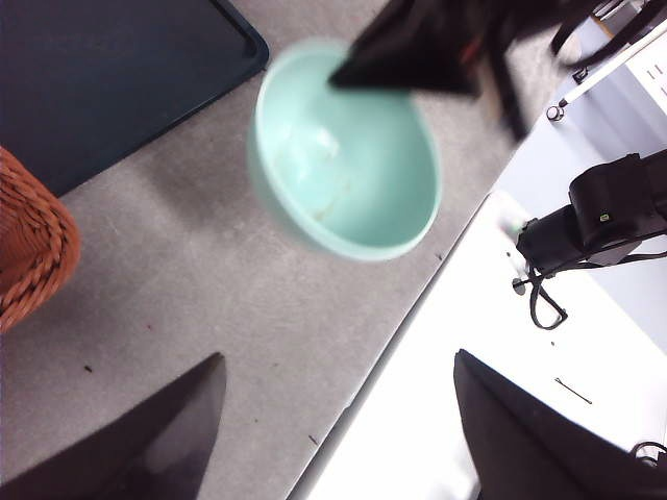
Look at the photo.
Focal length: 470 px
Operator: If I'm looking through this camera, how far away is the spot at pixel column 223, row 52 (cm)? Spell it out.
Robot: Forty-three centimetres.
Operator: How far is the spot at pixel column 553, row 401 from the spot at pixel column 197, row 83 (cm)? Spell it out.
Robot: Forty-five centimetres.
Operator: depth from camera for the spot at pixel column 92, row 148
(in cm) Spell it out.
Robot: Thirty-four centimetres.
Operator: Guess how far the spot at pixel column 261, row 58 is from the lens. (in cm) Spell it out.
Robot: Forty-four centimetres.
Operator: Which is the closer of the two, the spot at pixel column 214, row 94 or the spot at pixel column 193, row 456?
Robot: The spot at pixel column 193, row 456.
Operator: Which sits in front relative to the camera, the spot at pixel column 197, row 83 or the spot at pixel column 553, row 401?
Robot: The spot at pixel column 197, row 83.
